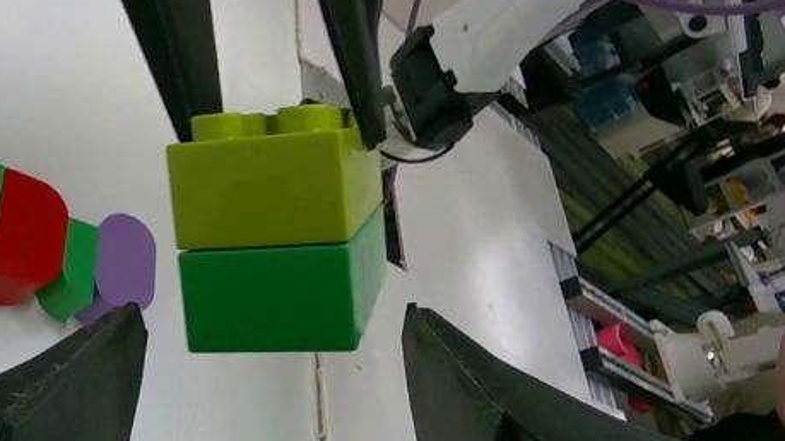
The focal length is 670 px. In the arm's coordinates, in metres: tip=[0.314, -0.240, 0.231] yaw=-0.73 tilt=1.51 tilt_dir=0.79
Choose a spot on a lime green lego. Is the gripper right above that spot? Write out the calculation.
Lime green lego: at (291, 178)
Spot straight below the gripper: (270, 323)
Gap right in the picture ≈ -0.027 m (measured parallel to the ground, though from here the point appears right of the landing spot)
Gap up in the picture ≈ 0.003 m
Picture right, in the arm's axes = (cos(yaw), sin(yaw)) = (cos(-0.73), sin(-0.73)) = (0.745, -0.667)
Picture up, in the arm's axes = (-sin(yaw), cos(yaw)) = (0.667, 0.745)
Move = gap right × picture right + gap up × picture up = -0.027 × (0.745, -0.667) + 0.003 × (0.667, 0.745) = (-0.018, 0.020) m
New position = tip + move = (0.314, -0.240) + (-0.018, 0.020) = (0.296, -0.220) m
Length of the move = √((-0.018)² + 0.020²) = 0.027 m
Lined up (within 0.02 m)? 0.027 ≥ 0.02, so no
